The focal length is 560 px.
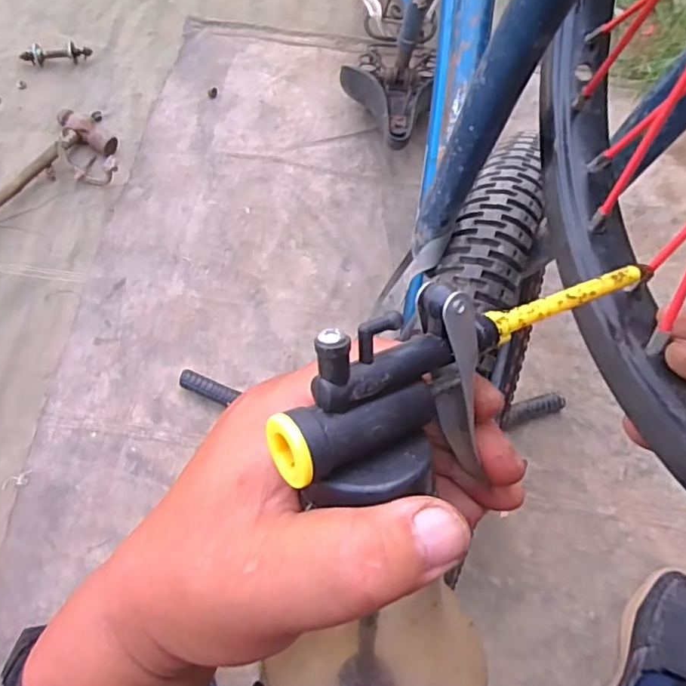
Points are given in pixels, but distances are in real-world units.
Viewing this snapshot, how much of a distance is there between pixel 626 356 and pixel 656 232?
0.953 metres

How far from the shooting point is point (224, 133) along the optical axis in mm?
1000

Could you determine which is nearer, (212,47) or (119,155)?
(119,155)

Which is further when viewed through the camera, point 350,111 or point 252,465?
point 350,111

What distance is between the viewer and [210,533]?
6.38 inches

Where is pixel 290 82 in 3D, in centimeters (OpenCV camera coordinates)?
(-10.4, -50.4, 104.7)

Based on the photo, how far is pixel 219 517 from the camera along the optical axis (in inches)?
6.47

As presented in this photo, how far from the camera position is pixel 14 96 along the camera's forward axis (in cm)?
94.6

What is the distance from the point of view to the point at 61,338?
0.830 meters

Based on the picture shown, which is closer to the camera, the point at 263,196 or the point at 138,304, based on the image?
the point at 138,304

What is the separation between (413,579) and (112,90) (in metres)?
1.093

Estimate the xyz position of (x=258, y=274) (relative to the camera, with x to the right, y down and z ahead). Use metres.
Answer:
(-0.144, -0.115, 0.917)

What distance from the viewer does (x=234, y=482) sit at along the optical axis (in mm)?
168

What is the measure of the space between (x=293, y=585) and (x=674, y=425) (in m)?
0.127

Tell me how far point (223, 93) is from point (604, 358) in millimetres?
996

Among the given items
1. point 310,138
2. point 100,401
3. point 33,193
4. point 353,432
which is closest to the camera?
point 353,432

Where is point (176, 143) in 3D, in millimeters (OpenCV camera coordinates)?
(-307, -368, 979)

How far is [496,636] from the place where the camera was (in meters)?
0.762

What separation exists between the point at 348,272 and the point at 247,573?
81.5 cm

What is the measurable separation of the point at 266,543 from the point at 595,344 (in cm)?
14.8

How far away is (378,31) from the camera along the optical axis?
3.291 feet

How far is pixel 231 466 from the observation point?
0.561 ft

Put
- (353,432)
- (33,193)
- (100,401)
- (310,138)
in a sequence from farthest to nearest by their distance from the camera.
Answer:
(310,138), (33,193), (100,401), (353,432)
